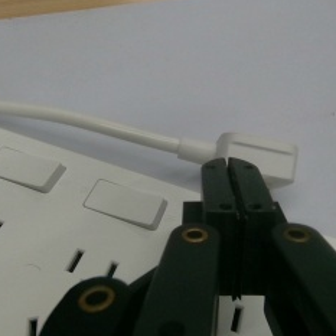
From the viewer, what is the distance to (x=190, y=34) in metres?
0.248

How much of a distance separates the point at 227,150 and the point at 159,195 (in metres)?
0.034

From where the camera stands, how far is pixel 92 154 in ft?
0.555

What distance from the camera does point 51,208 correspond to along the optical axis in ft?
0.394

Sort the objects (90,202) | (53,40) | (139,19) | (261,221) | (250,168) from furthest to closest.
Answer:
1. (139,19)
2. (53,40)
3. (90,202)
4. (250,168)
5. (261,221)

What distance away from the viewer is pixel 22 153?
0.134 meters

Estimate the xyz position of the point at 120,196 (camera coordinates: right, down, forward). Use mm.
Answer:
(-18, 11, 124)

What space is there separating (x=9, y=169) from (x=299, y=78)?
0.195 meters

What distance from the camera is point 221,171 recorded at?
9.4cm

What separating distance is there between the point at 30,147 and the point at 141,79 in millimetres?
96

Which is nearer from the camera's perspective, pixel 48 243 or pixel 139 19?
pixel 48 243

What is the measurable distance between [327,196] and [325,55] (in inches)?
5.55

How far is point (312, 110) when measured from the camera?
201 mm

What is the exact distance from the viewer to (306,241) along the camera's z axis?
0.066 meters

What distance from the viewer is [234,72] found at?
8.68 inches

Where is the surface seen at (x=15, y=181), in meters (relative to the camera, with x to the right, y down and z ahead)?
(-0.059, 0.005, 0.126)

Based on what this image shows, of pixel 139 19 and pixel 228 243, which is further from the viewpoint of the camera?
pixel 139 19
